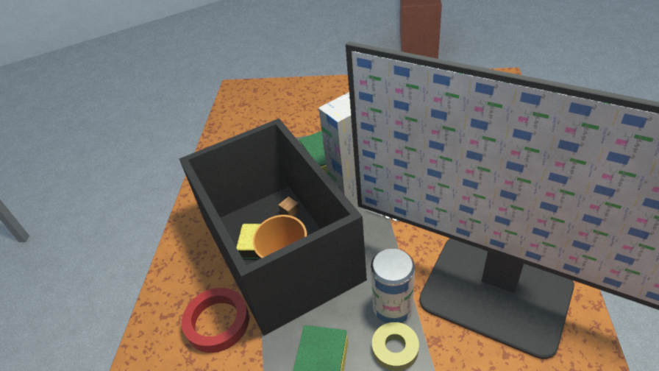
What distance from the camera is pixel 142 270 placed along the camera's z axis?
192.0 centimetres

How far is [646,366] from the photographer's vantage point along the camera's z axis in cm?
148.8

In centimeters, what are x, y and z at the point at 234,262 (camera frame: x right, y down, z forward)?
(-13.6, 11.0, 71.8)

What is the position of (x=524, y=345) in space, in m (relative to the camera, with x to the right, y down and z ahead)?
(0.296, 0.243, 0.757)

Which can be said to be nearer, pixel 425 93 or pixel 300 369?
pixel 425 93

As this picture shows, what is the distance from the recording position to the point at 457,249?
35.24 inches

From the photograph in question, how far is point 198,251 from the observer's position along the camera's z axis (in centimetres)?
96.0

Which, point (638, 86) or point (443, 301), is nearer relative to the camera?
point (443, 301)

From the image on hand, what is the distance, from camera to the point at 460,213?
74.5 cm

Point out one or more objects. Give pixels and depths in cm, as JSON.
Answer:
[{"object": "can", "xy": [393, 285], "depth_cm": 73.0}, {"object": "cube", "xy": [289, 207], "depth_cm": 97.5}]

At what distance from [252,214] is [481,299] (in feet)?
1.526

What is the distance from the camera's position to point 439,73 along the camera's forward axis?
602 mm

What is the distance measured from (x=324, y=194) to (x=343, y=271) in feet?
0.433

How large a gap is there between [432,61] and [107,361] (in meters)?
1.555

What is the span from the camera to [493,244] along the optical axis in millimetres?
752

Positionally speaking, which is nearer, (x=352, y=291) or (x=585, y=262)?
(x=585, y=262)

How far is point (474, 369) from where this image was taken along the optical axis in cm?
74.8

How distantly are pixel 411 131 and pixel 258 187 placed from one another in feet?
1.393
